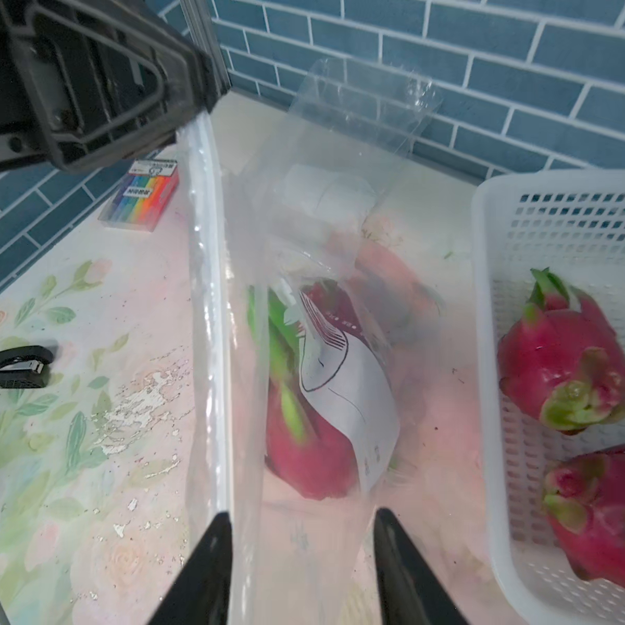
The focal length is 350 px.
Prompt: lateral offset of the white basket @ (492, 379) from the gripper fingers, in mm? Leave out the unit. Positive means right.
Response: 149

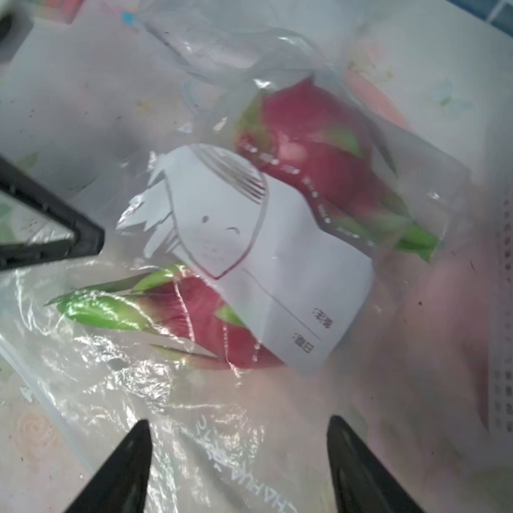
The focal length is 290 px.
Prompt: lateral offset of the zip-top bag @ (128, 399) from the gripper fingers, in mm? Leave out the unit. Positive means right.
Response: -86

